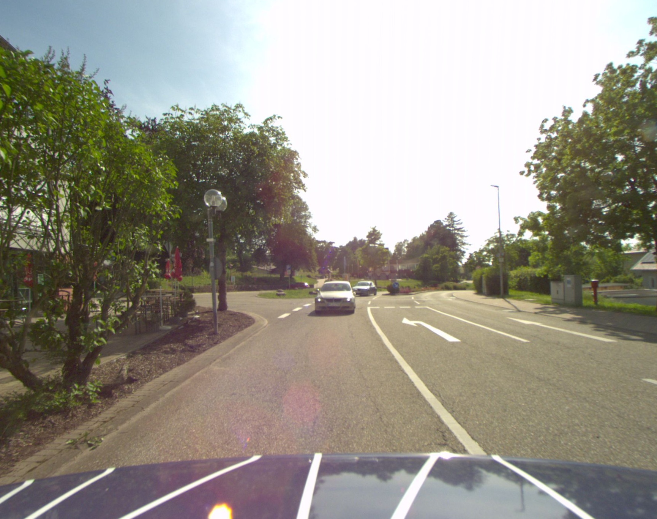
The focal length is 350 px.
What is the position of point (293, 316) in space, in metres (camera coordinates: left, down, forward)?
(1.59, 2.55, 15.16)

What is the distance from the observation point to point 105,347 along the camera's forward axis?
3.69 m

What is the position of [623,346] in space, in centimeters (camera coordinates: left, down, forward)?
(-664, 197, 793)

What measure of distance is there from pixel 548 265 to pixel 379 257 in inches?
1426

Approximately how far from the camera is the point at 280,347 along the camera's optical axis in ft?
27.4

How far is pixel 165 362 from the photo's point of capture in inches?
248

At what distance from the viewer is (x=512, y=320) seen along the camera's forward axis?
40.9ft

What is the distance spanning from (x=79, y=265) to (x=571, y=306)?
721 inches

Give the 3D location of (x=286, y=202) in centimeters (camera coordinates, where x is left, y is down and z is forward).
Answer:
(149, -196, 1212)

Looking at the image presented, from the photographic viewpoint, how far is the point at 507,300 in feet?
70.5

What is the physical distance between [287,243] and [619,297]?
47.5 m

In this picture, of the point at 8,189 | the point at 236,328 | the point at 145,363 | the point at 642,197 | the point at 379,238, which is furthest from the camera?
the point at 379,238

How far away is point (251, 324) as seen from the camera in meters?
12.0

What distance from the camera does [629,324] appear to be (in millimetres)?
10858

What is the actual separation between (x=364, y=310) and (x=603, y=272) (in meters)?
62.0

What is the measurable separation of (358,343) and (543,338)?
4.75 m

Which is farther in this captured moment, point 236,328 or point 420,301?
point 420,301

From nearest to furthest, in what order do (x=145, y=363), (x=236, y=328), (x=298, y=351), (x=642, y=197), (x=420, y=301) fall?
(x=145, y=363)
(x=298, y=351)
(x=236, y=328)
(x=642, y=197)
(x=420, y=301)

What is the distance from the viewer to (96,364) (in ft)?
13.0

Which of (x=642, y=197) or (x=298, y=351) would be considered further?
(x=642, y=197)

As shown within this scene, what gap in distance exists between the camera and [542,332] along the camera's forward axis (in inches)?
389

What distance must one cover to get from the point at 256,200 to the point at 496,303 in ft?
48.2

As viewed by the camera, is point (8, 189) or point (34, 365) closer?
point (8, 189)
